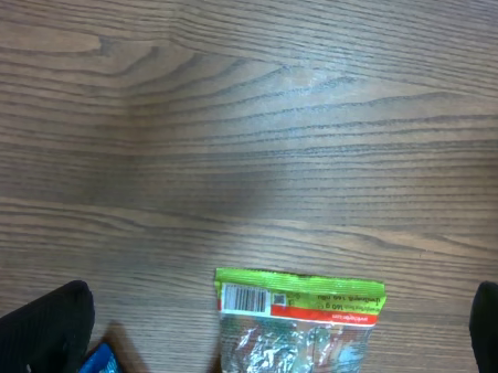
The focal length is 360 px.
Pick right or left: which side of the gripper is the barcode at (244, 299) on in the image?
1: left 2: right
1
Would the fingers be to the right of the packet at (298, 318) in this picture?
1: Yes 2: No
2
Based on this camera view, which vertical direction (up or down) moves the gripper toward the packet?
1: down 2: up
1
